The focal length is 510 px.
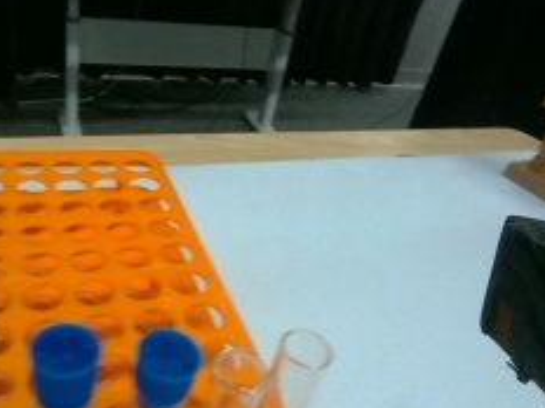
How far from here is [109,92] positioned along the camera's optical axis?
204.1 cm

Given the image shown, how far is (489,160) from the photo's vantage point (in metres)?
0.593

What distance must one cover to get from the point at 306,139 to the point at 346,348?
1.068 feet

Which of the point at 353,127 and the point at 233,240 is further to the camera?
the point at 353,127

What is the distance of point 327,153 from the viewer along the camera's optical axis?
22.24 inches

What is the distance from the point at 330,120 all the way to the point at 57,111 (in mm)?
1155

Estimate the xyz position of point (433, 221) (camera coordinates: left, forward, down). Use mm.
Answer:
(-130, 449, 15)

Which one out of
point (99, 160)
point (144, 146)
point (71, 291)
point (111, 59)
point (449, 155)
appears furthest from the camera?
point (111, 59)

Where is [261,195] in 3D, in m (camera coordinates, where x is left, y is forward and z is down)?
(0.010, 0.420, -0.006)

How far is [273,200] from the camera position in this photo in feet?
1.368

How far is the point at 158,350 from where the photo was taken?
12.4 centimetres

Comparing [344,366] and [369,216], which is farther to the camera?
[369,216]

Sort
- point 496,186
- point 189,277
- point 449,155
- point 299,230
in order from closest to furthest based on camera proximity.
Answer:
point 189,277 → point 299,230 → point 496,186 → point 449,155

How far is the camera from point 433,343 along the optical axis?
1.056ft

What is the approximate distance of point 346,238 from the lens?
0.396m

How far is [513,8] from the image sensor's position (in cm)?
139.5

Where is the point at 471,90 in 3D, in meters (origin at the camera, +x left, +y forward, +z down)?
(-0.537, 1.523, -0.314)

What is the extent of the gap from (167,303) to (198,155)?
287 millimetres

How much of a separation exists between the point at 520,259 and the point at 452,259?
0.336 m

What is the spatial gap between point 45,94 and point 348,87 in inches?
60.68

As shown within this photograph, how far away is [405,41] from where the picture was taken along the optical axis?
9.006 feet

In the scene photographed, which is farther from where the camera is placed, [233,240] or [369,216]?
[369,216]

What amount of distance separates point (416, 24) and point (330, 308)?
9.048ft
